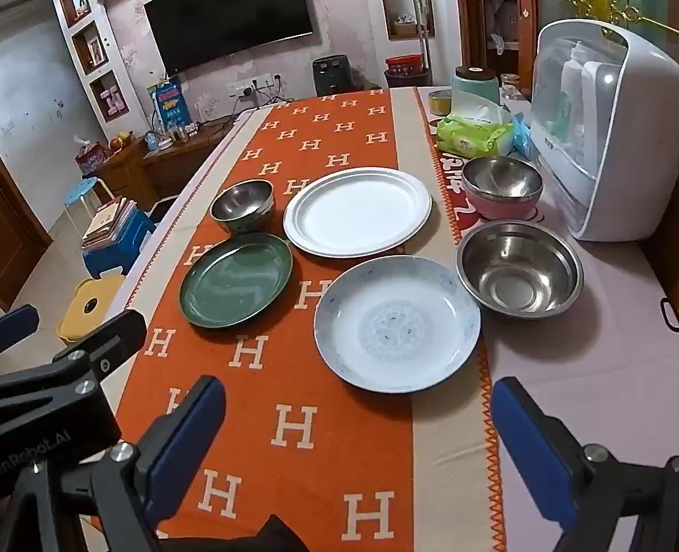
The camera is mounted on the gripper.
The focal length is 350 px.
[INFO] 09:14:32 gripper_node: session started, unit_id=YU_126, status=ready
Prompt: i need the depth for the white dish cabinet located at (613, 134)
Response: The white dish cabinet located at (613, 134) sits about 27cm away.

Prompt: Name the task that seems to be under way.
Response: Arranging or sorting dishes on a table.

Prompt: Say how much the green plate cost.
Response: Can't tell from the photo.

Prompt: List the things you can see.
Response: Plates, metal bowls, table runner, white container, wipes pack, television, stools, gripper.

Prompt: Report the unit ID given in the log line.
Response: The unit ID is YU_126.

